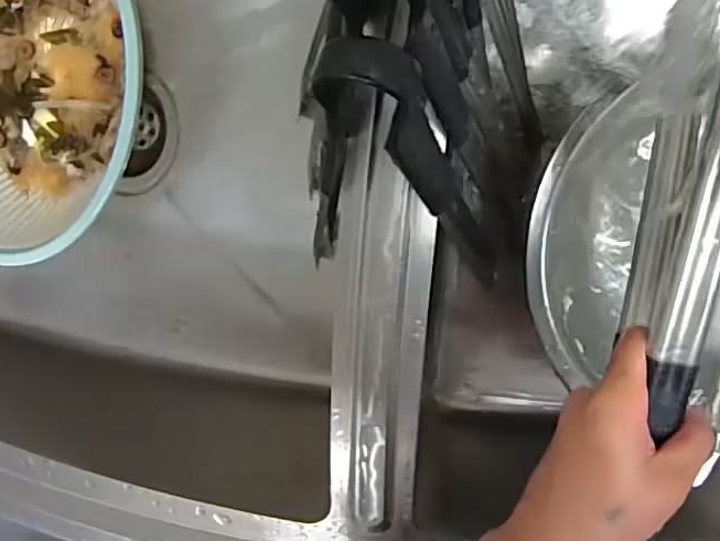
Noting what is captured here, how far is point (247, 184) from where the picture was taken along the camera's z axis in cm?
58.5

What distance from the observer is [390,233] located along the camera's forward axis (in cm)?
35.3

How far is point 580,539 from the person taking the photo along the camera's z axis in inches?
9.60

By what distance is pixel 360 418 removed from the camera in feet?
1.259

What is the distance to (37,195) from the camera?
1.942 feet

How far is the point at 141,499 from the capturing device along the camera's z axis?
0.432 metres

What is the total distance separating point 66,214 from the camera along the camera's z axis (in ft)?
1.873
